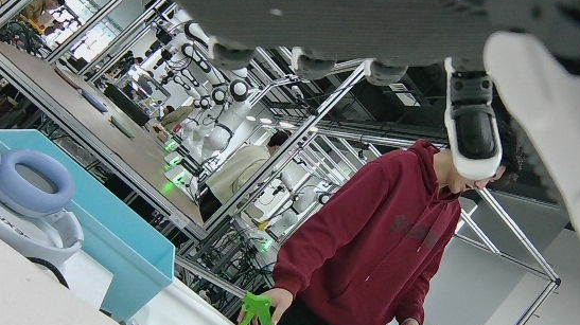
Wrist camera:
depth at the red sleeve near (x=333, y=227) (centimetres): 144
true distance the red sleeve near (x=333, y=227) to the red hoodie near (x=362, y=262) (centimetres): 15
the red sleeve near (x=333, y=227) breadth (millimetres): 126
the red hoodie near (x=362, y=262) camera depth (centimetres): 149
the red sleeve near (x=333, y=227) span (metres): 0.47
